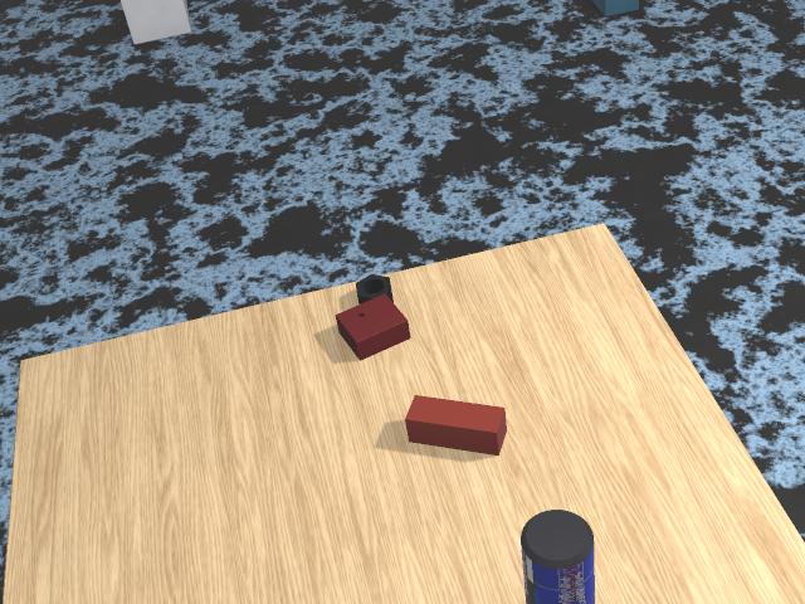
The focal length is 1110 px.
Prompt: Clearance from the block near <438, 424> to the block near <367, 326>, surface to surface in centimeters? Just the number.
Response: 10.7

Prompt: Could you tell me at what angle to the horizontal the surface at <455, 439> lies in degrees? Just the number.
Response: 90

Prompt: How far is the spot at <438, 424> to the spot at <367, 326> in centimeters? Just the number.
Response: 16.9

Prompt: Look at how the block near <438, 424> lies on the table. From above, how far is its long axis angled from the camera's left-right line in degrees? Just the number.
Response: 18

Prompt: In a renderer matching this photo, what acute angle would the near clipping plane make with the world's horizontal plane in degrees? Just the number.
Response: 50

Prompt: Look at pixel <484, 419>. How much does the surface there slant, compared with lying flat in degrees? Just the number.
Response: 0

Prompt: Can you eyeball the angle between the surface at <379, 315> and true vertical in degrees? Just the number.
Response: 90

